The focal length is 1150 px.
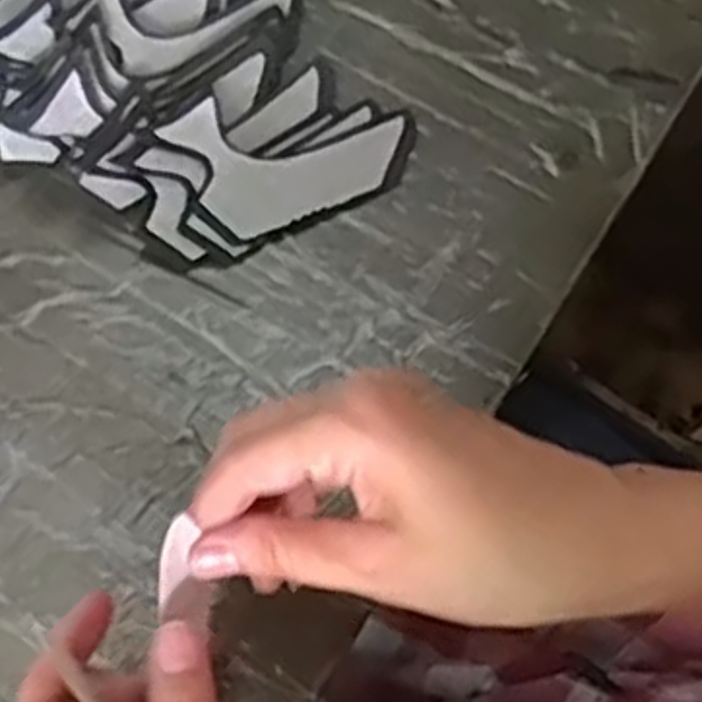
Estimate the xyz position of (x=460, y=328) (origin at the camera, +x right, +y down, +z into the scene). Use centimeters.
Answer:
(4.2, -0.8, 46.3)

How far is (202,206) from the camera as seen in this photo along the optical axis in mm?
452

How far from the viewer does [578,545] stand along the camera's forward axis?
0.321 meters

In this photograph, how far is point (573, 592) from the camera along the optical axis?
32.4cm

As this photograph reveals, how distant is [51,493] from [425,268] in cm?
17.3

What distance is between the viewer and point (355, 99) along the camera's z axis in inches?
19.46

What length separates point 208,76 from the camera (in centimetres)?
46.4

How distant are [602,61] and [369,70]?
0.328 ft

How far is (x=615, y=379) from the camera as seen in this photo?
103.7 cm

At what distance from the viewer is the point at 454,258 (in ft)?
1.552

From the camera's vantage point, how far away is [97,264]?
1.490 ft

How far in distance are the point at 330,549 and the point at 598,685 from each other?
0.564 feet

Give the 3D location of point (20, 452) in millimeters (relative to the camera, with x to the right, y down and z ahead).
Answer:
(-125, 39, 421)

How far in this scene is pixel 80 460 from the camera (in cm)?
42.4

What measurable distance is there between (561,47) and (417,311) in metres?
0.140

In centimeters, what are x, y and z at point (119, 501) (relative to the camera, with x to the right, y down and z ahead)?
(-8.7, 5.6, 42.1)
